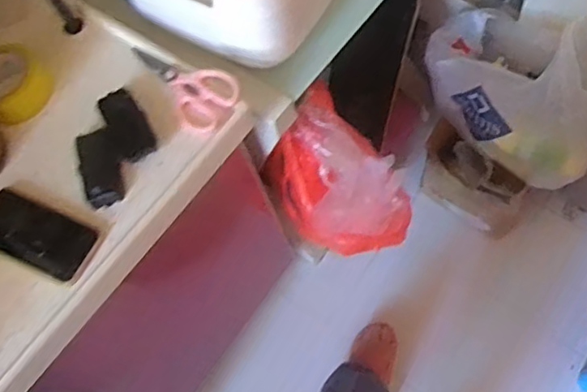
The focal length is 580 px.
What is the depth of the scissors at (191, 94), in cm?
80.2
